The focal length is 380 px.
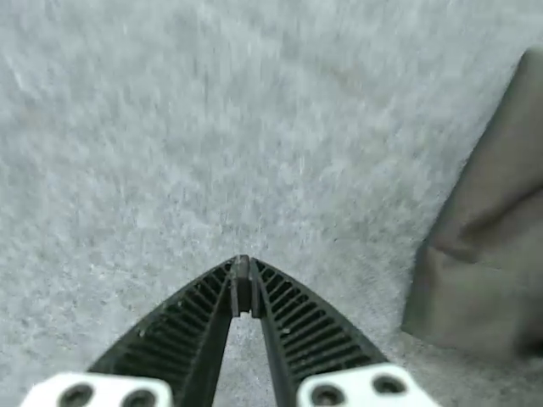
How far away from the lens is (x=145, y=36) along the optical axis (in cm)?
18.2

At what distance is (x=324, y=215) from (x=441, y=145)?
0.07 metres

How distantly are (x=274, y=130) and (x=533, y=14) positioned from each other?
0.446ft

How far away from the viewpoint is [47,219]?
0.19m

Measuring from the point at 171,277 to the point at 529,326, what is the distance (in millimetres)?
177

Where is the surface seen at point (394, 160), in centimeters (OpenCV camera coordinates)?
(6.5, -1.9, 19.0)

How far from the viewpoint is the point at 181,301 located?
10.3 centimetres

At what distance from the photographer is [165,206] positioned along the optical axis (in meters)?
0.19

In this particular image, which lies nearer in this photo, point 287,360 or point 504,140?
point 287,360

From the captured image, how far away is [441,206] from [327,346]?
0.437ft

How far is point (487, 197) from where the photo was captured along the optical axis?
0.606ft

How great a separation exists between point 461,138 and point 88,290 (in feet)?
0.65

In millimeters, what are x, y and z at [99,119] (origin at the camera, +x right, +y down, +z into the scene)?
(-78, -39, 186)

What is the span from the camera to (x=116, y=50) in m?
0.18

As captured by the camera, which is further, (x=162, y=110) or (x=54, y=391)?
(x=162, y=110)

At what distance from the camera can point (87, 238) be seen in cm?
19.1

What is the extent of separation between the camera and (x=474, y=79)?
0.19 metres

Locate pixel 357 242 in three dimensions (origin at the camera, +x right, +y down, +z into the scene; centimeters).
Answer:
(4.8, 2.1, 19.4)

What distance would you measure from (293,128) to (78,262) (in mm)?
125

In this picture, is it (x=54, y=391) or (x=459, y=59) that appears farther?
(x=459, y=59)

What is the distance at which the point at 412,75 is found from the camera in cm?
18.6
